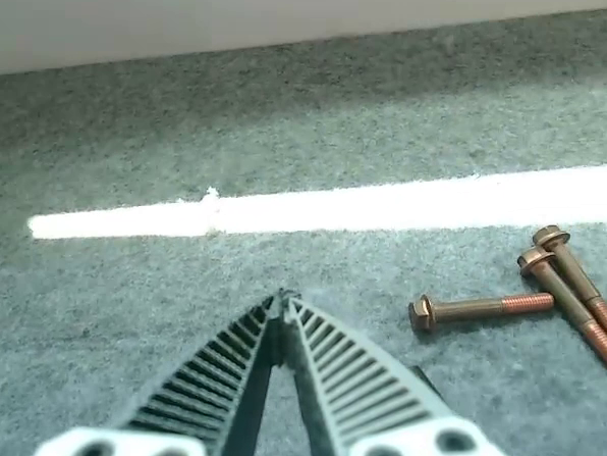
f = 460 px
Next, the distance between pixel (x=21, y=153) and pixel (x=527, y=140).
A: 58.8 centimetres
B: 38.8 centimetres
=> B
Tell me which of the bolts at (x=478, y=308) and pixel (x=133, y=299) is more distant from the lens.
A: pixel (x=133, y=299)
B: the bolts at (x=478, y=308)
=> A
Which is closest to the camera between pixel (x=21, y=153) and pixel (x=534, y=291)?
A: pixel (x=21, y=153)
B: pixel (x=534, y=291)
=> B
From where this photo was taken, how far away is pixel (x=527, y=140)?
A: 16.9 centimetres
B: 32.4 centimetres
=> B
